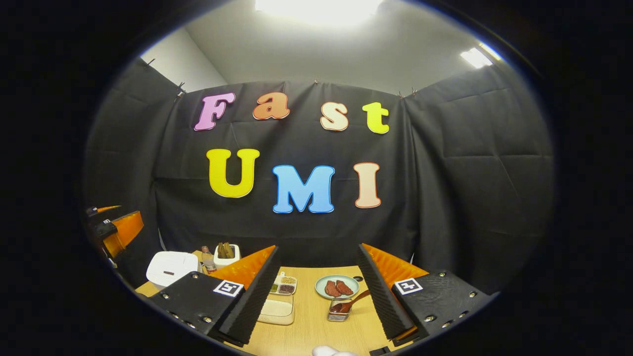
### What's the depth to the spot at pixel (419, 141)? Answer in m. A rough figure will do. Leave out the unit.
0.91

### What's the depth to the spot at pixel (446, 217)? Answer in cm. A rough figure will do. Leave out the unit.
65

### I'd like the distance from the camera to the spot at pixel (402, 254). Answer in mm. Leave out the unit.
819

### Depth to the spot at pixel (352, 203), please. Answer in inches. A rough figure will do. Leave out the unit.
36

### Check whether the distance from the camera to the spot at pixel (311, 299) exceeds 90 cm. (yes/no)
no

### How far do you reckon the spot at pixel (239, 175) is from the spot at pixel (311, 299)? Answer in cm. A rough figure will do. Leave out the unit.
78

